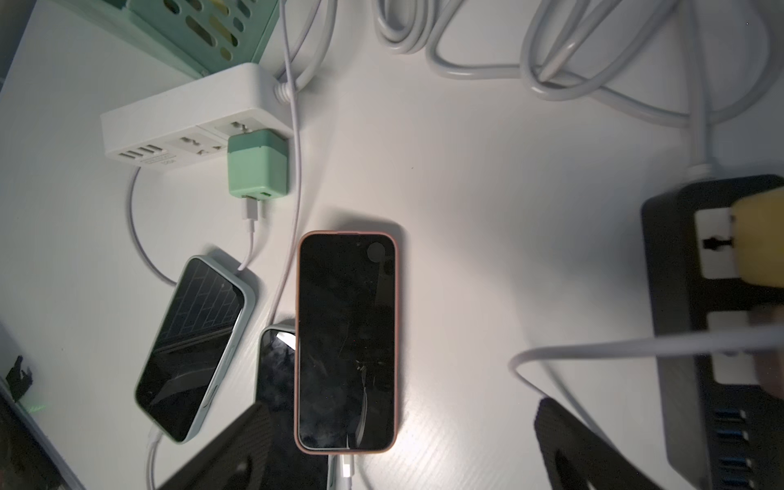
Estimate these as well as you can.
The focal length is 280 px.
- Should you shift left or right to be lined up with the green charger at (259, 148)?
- Left, as far as I can tell.
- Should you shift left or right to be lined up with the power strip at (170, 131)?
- Left, as far as I can tell.
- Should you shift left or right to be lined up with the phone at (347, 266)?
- Left, as far as I can tell.
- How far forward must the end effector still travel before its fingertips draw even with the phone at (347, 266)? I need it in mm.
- 112 millimetres ahead.
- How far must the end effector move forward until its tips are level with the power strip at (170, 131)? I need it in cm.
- Something like 16.5 centimetres.
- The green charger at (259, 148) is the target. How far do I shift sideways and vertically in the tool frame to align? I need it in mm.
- Shift 106 millimetres to the left and 59 millimetres up.
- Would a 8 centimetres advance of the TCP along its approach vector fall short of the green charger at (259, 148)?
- Yep
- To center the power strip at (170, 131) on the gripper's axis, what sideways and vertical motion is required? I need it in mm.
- In the gripper's frame, pointing the fingers straight at the power strip at (170, 131) calls for a shift of 176 millimetres to the left and 71 millimetres up.
